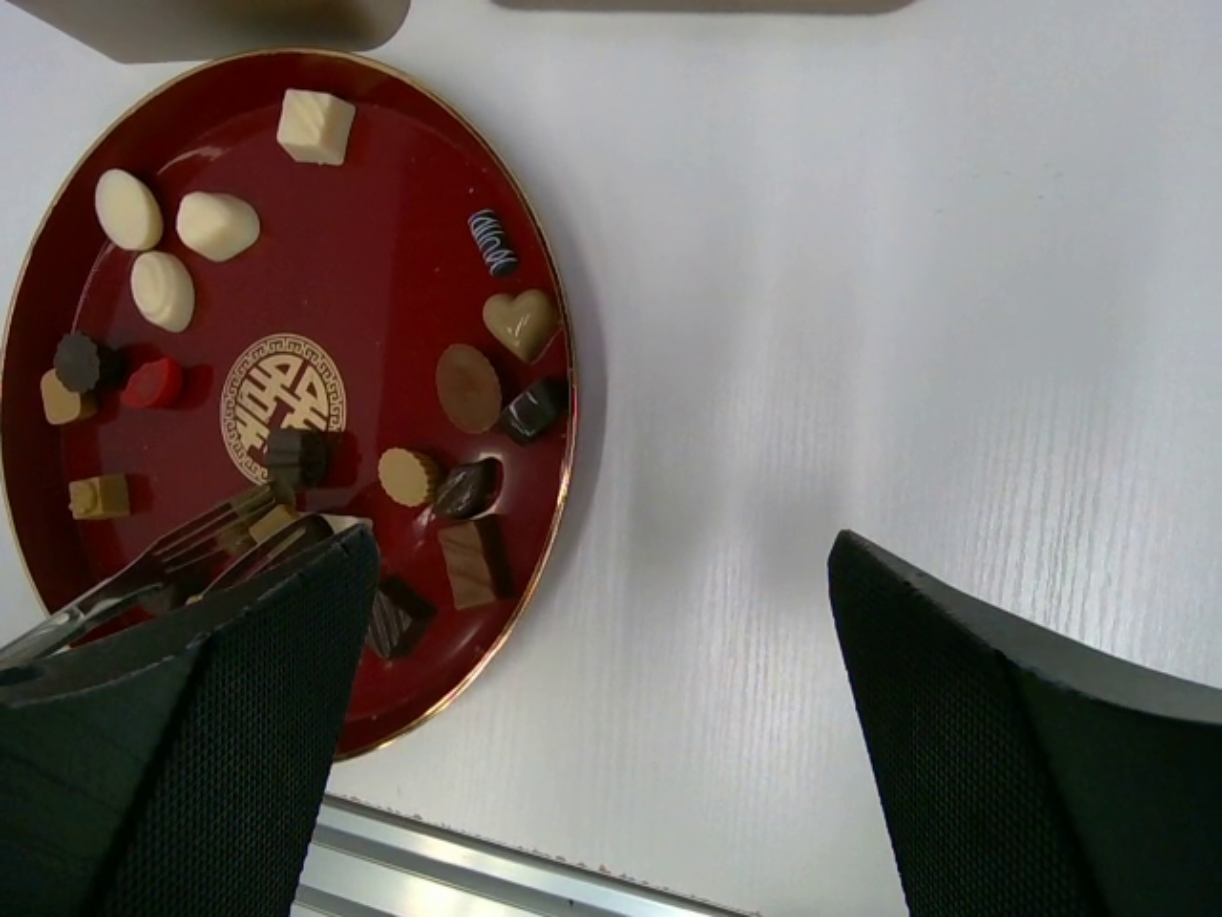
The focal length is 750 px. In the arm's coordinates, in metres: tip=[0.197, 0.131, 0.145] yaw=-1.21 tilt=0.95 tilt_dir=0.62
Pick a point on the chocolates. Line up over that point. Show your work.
Chocolates: at (472, 386)
Where the gripper would land: (728, 519)
Gap right in the image ≈ -0.094 m
Gap up in the image ≈ 0.049 m
Image right, in the arm's axes = (cos(yaw), sin(yaw)) = (cos(-1.21), sin(-1.21)) = (0.353, -0.936)
Image up, in the arm's axes = (-sin(yaw), cos(yaw)) = (0.936, 0.353)
Move = gap right * image right + gap up * image up = -0.094 * (0.353, -0.936) + 0.049 * (0.936, 0.353) = (0.013, 0.105) m
Target = tip + move = (0.197, 0.131) + (0.013, 0.105) = (0.210, 0.236) m
Distance to move = sqrt(0.013^2 + 0.105^2) = 0.106 m
Lined up before the move (within 0.02 m)? 0.106 >= 0.02, so no
